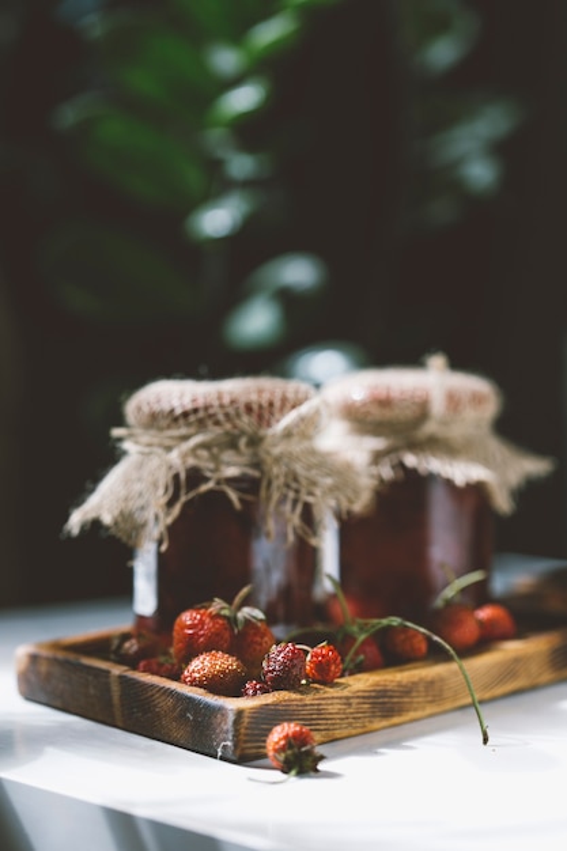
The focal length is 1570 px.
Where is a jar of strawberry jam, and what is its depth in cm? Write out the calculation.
Position in the image: (220, 496)
Edge pixels: (163, 632), (237, 379)
Apparent span = √((237 - 163)² + (632 - 379)²) = 264 px
True span ≈ 10.0 cm
Depth = focal length · true span / apparent span = 1570 · 10.0 / 264 = 59.5 cm
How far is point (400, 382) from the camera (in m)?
0.66
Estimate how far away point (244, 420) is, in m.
0.59
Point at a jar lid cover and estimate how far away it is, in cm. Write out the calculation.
Position in the image: (215, 401)
Edge pixels: (124, 408), (313, 394)
Apparent span = √((313 - 124)² + (408 - 394)²) = 190 px
True span ≈ 7.2 cm
Depth = focal length · true span / apparent span = 1570 · 7.2 / 190 = 59.5 cm
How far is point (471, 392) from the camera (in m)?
0.67
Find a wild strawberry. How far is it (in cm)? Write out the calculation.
Position in the image: (216, 673)
Edge pixels: (185, 668), (245, 679)
Apparent span = √((245 - 185)² + (679 - 668)²) = 61 px
True span ≈ 2.1 cm
Depth = focal length · true span / apparent span = 1570 · 2.1 / 61 = 54.0 cm
